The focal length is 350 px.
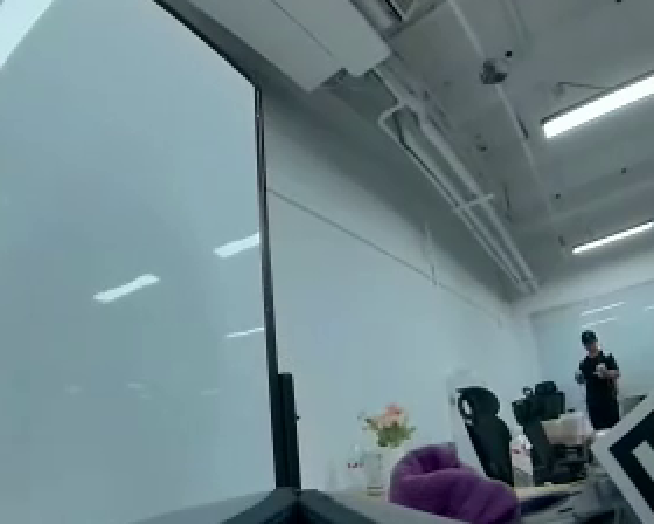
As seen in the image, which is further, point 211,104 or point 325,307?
point 325,307

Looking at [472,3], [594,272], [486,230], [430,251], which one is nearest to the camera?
[472,3]

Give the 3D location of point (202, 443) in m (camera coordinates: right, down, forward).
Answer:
(-0.126, 0.183, 0.317)

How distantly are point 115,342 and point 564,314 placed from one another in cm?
603.7

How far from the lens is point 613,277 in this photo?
4.53 metres

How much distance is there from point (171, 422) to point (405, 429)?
3.096ft

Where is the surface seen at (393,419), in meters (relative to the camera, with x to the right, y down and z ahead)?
(0.221, 0.499, 1.061)

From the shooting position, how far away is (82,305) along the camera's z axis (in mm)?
263

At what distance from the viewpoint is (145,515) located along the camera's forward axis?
23.6 centimetres

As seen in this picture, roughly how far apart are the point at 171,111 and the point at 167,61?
0.10 metres

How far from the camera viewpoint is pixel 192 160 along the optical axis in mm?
453

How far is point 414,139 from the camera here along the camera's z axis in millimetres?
2458

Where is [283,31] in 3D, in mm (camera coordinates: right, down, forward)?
(-196, -1179, 1679)

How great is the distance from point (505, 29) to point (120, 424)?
350.5 centimetres

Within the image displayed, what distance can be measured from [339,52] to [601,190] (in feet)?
15.06

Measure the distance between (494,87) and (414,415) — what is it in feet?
9.89

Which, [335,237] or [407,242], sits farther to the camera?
[407,242]

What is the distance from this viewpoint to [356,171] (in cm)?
257.4

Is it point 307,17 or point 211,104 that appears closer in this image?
point 211,104

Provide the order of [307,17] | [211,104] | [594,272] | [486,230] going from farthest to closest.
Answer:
1. [594,272]
2. [486,230]
3. [307,17]
4. [211,104]

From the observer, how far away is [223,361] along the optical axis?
0.38 m

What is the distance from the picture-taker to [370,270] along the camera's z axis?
224.3 cm

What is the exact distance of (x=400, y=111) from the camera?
7.701ft
